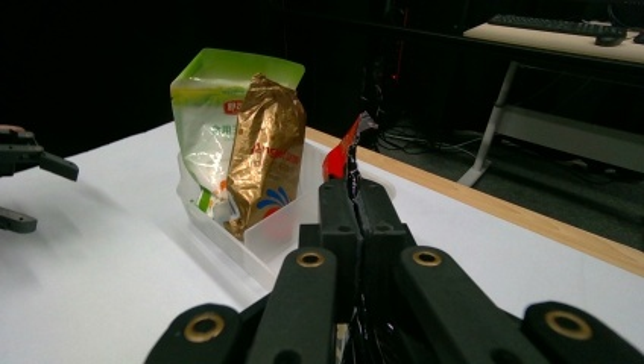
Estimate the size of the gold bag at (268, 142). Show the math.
Physical span ≈ 15.5 cm
Endpoints: (255, 222), (279, 83)
Apparent span = √((279 − 255)² + (222 − 83)²) = 141 px
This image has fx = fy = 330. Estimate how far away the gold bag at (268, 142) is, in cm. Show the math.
Depth = focal length × physical span ÷ apparent span = 330 × 15.5 ÷ 141 = 36.3 cm
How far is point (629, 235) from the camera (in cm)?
141.1
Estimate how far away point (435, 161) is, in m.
1.88
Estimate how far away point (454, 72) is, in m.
1.59
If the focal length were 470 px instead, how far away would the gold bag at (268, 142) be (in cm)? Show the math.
Depth = focal length × physical span ÷ apparent span = 470 × 15.5 ÷ 141 = 51.7 cm
